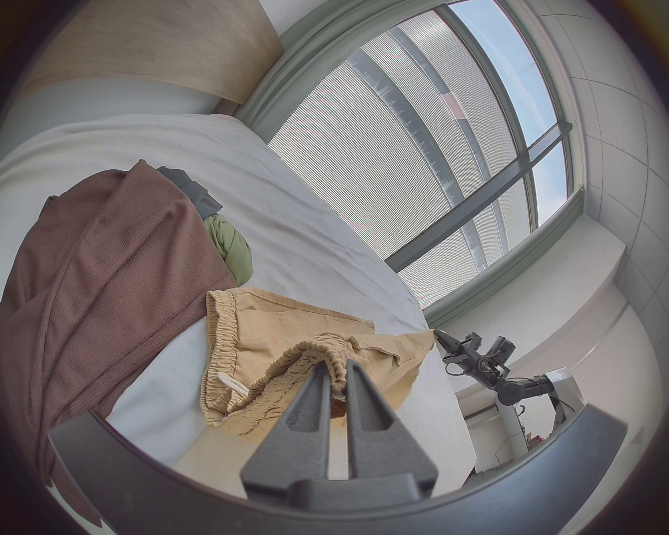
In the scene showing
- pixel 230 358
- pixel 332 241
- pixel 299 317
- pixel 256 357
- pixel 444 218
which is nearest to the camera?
pixel 230 358

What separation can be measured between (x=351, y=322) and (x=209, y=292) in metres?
0.356

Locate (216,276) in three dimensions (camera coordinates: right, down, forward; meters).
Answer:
(-0.158, 0.012, 0.217)

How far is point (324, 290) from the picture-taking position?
477 millimetres

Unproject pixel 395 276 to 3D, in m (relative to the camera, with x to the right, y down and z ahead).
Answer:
(0.490, 0.074, 1.398)

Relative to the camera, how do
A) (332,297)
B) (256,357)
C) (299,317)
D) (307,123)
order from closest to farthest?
(256,357), (299,317), (332,297), (307,123)

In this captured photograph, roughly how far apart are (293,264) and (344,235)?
0.559 m

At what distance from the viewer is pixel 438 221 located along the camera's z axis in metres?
1.394

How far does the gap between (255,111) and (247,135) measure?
0.713 ft

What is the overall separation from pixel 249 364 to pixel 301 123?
125.5 centimetres

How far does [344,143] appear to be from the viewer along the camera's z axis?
1.023 metres

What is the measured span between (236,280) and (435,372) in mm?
1025

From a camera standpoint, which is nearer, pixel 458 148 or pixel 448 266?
pixel 458 148

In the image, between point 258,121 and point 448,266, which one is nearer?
point 258,121

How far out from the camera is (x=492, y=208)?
3.985ft

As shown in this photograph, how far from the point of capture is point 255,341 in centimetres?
19.1

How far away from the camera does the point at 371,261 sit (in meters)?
1.094

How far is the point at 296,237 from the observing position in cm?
52.4

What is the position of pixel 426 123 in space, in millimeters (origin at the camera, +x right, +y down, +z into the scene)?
(623, -975, 932)

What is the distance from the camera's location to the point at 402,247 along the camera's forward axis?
1551 mm

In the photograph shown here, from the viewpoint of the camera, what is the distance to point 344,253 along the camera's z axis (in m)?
0.782

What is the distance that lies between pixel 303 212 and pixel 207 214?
1.550ft
